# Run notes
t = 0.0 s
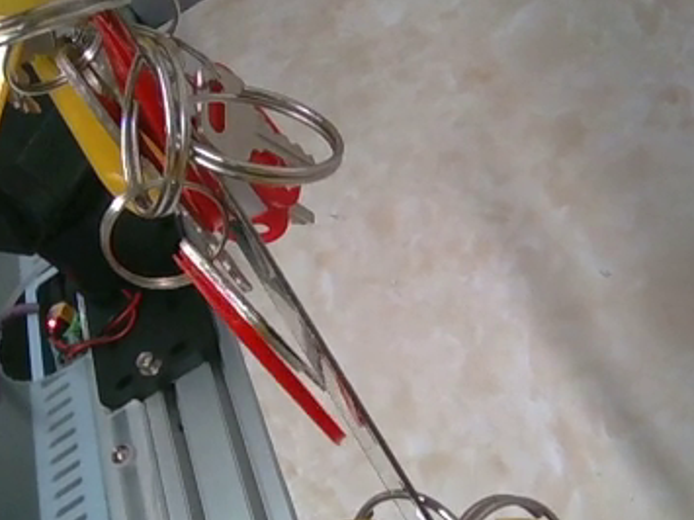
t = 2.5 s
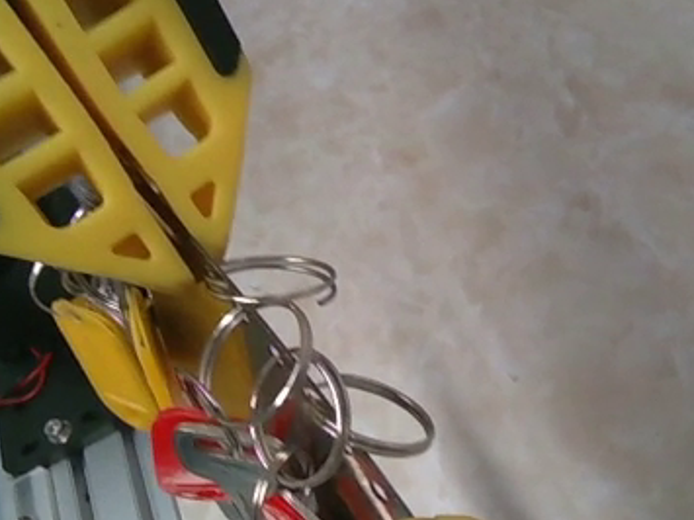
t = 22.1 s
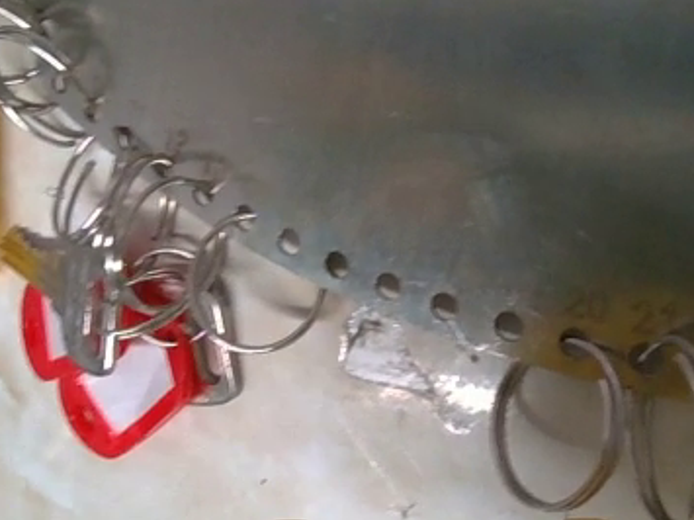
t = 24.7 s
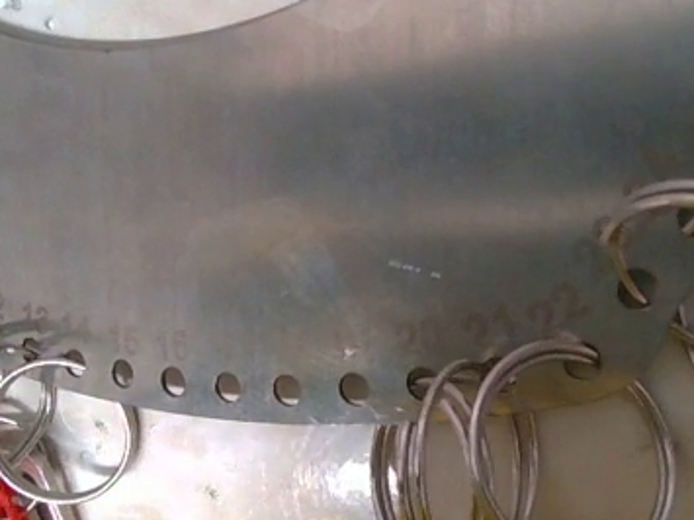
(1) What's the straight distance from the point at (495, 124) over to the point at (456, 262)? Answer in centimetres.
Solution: 1.7
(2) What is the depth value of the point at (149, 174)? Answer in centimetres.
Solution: 11.2
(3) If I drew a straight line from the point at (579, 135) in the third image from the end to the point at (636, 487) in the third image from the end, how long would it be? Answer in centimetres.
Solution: 21.0
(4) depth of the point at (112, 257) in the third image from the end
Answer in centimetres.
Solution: 13.4
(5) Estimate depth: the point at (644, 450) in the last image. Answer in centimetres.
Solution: 8.1
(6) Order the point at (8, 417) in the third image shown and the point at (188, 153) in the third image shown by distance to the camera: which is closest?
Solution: point at (188, 153) in the third image shown
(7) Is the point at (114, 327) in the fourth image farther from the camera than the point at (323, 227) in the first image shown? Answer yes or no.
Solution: No
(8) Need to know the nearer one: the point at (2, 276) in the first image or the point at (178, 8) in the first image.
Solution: point at (2, 276) in the first image
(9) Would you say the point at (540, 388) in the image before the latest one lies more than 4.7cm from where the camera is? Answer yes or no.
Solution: Yes
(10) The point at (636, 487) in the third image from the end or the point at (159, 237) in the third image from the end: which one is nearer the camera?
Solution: point at (159, 237) in the third image from the end
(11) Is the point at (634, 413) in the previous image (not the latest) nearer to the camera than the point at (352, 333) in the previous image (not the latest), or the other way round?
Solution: point at (634, 413) in the previous image (not the latest)
